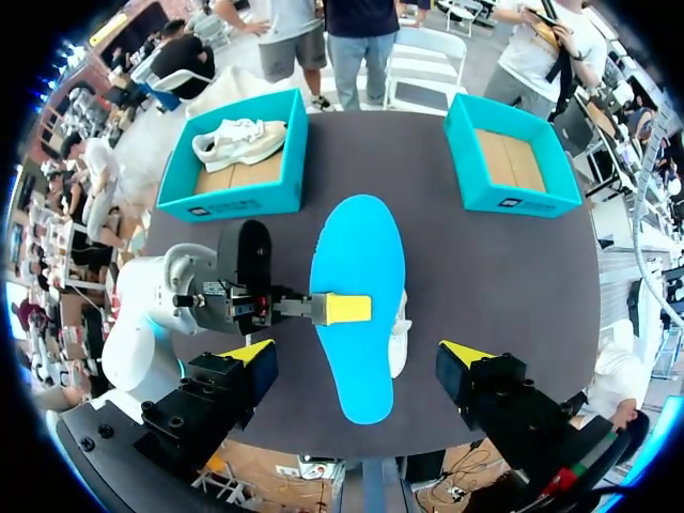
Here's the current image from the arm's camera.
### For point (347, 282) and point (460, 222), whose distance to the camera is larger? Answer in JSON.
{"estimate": "point (460, 222)"}

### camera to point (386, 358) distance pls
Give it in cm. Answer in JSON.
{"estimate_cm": 20.3}

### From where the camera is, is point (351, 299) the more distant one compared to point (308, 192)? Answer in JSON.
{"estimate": false}

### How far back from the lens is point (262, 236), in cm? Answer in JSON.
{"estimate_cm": 21.7}

